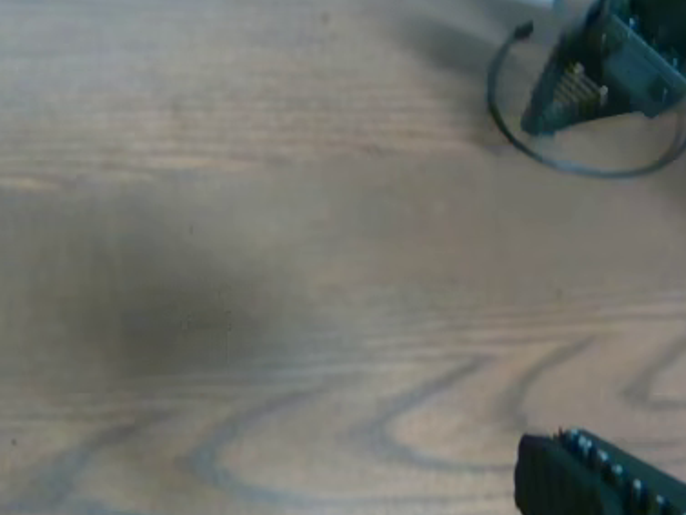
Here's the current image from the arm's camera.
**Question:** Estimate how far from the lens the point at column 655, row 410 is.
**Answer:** about 43.5 centimetres

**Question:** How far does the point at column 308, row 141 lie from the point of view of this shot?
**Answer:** about 49.1 centimetres

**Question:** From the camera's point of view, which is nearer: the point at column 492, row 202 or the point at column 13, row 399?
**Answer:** the point at column 13, row 399

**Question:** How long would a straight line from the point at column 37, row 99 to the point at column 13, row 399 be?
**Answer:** about 25.3 centimetres

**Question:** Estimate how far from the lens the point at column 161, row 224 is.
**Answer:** about 42.5 centimetres

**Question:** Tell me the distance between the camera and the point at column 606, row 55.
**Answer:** about 36.5 centimetres

